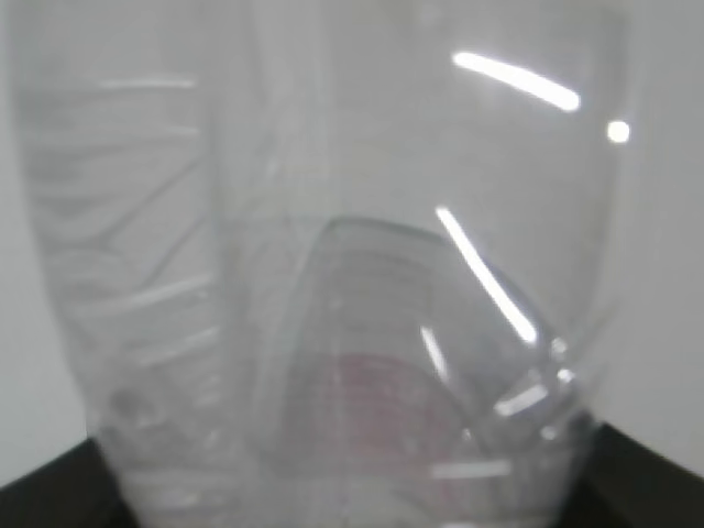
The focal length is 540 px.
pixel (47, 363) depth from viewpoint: 37.8cm
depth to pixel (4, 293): 36.4cm
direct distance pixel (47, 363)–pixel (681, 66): 45.8cm
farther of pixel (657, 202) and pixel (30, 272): pixel (30, 272)
